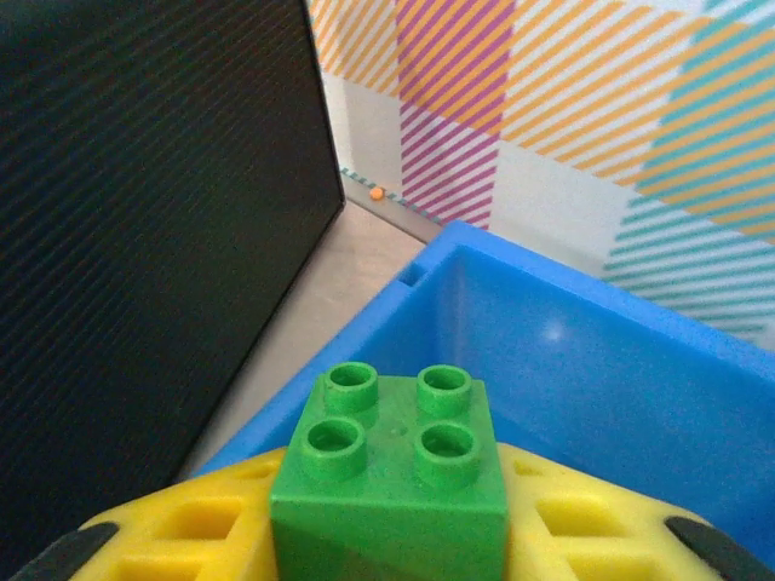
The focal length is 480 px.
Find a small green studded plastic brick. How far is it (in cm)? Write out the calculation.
Pixel: (389, 490)
Edge pixels: (280, 471), (500, 471)
Apparent size = 500 - 280 = 220 px
Actual size ~ 3.2 cm
Distance = focal length * actual size / apparent size = 480 * 3.2 / 220 = 7.0 cm
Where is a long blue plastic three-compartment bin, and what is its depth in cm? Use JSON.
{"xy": [612, 386], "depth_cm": 18.4}
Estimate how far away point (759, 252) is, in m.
0.229
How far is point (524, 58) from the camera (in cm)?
25.8
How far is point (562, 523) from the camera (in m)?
0.070
